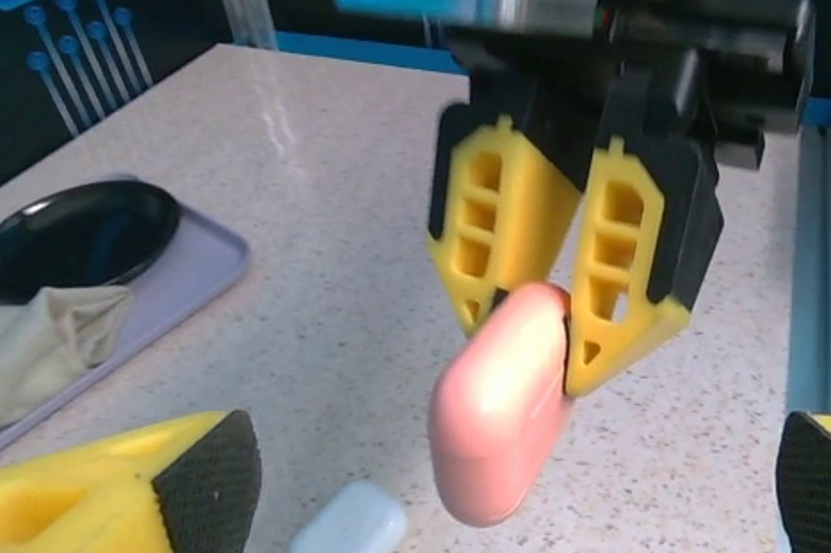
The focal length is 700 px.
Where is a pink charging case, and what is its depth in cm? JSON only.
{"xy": [500, 422], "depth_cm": 14.7}
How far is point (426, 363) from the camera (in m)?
0.46
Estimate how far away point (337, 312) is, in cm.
50.2
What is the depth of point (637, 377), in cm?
44.3
